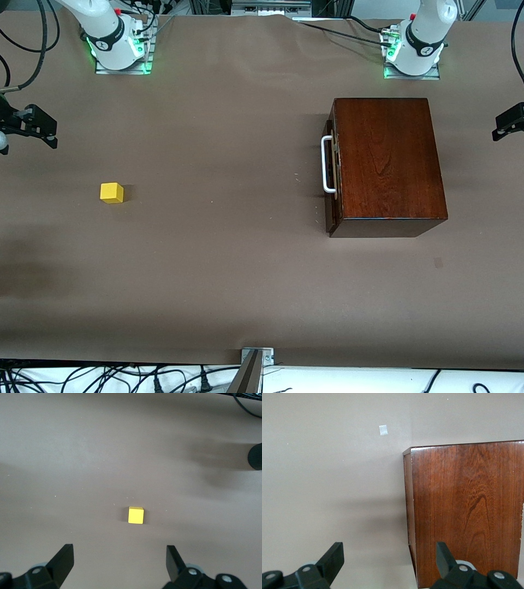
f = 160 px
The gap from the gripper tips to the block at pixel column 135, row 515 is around 37.8 cm.
